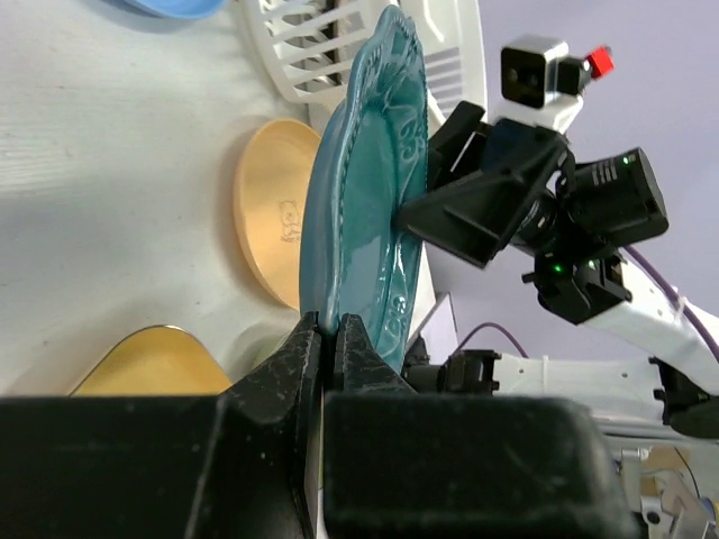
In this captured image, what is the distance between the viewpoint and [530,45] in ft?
1.000

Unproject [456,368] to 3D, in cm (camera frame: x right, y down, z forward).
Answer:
(15.1, 13.6, 63.1)

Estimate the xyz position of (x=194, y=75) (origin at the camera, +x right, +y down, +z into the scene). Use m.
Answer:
(-0.133, -0.169, 0.373)

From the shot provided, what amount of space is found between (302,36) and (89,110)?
0.211 metres

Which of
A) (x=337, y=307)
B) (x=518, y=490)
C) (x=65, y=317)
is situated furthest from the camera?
(x=65, y=317)

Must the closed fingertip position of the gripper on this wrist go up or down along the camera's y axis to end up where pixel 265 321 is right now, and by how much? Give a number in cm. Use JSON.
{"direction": "down", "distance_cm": 2.9}

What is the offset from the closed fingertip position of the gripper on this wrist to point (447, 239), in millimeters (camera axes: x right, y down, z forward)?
(67, -39, 133)

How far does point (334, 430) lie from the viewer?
0.033 meters

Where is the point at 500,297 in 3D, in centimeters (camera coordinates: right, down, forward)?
(30.4, 4.7, 89.5)

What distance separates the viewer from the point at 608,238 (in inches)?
13.65

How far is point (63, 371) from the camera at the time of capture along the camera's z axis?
0.262 m

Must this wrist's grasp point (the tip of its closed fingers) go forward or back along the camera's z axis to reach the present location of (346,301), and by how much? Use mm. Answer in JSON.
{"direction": "forward", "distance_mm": 34}

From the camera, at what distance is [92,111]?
29.1 centimetres

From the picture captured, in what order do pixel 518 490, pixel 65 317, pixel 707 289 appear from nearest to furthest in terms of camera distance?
1. pixel 518 490
2. pixel 65 317
3. pixel 707 289

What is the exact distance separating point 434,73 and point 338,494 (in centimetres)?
75.7

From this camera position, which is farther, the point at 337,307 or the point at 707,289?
the point at 707,289

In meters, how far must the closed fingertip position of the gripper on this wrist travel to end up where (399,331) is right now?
0.092

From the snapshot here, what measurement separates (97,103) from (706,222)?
0.850 m

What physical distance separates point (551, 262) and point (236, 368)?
29.0 centimetres

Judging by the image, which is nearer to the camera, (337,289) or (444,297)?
(337,289)

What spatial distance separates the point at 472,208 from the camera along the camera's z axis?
0.281 m

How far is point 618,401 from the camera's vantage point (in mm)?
522

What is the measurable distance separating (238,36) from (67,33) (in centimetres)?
17.8

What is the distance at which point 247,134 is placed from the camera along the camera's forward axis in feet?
1.396

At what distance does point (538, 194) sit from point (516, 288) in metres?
0.621

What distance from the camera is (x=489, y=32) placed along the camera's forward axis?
29.11 inches

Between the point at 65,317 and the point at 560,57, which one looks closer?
the point at 65,317
